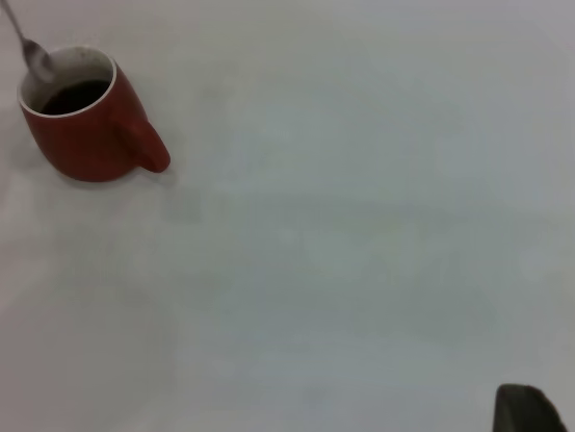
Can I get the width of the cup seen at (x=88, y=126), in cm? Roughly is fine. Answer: roughly 9 cm
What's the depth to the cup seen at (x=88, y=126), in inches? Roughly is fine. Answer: 20 in, roughly.
